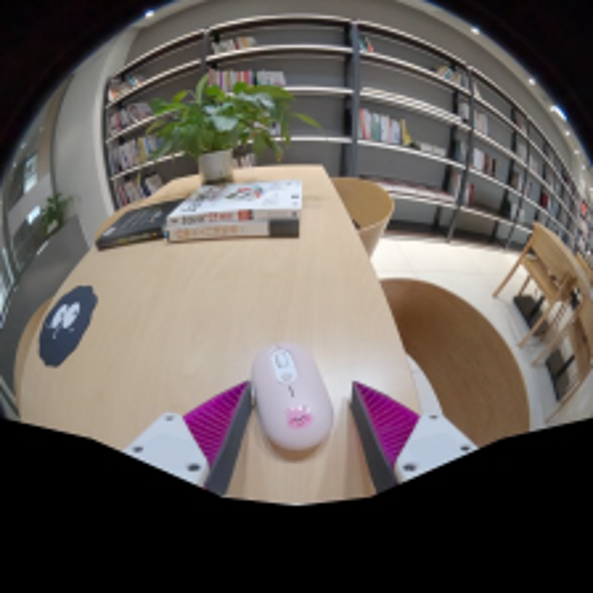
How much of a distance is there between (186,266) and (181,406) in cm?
23.8

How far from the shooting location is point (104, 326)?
0.251m

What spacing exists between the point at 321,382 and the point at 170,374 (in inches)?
6.26

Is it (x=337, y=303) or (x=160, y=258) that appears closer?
(x=337, y=303)

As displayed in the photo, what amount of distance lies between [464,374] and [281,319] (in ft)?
1.045

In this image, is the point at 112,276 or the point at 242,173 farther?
the point at 242,173

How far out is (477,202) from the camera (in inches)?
72.96

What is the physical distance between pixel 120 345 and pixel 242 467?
0.712 ft

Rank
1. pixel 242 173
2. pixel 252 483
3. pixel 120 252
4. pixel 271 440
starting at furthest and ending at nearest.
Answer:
1. pixel 242 173
2. pixel 120 252
3. pixel 271 440
4. pixel 252 483

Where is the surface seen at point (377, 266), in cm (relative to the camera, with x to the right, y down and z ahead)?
(59.7, -22.2, 164.8)

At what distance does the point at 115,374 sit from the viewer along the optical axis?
0.654 ft

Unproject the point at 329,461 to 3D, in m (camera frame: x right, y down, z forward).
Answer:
(0.027, 0.138, 0.154)

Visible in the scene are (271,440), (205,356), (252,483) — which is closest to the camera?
(252,483)

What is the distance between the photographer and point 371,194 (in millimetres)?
720

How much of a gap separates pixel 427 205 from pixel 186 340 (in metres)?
2.513

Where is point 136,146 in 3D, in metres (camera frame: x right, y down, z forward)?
(-1.444, -1.338, 1.330)

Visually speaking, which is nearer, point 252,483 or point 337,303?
point 252,483

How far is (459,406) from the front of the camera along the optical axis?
28.9 cm

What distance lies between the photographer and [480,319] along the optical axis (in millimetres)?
274

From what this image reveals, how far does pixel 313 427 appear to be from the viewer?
0.476 feet

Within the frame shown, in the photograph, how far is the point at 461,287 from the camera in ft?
4.824

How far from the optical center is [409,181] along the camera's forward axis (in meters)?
1.844

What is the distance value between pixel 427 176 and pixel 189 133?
225.0cm
